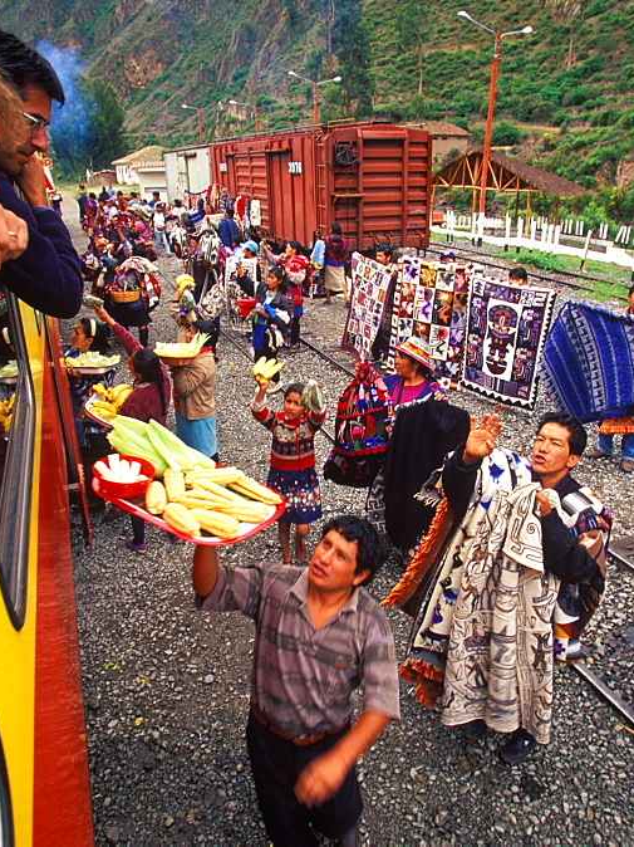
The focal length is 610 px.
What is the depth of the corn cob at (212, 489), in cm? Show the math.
Opposite edges: (188, 481), (244, 501)
Physical span ≈ 19.4 cm
Span in the image = sqrt((244 - 188)^2 + (501 - 481)^2) = 59 px
Distance = focal length * physical span / span in the image = 610 * 19.4 / 59 = 200.6 cm
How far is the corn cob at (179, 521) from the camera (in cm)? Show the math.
Opposite edges: (165, 505), (200, 535)
Physical span ≈ 13.6 cm
Span in the image = sqrt((200 - 165)^2 + (535 - 505)^2) = 46 px
Distance = focal length * physical span / span in the image = 610 * 13.6 / 46 = 180.3 cm
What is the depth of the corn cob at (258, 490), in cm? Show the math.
Opposite edges: (236, 480), (281, 503)
Physical span ≈ 17.3 cm
Span in the image = sqrt((281 - 236)^2 + (503 - 480)^2) = 51 px
Distance = focal length * physical span / span in the image = 610 * 17.3 / 51 = 206.9 cm
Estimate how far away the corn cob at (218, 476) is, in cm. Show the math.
Opposite edges: (184, 477), (245, 475)
Physical span ≈ 20.9 cm
Span in the image = sqrt((245 - 184)^2 + (477 - 475)^2) = 61 px
Distance = focal length * physical span / span in the image = 610 * 20.9 / 61 = 209.0 cm
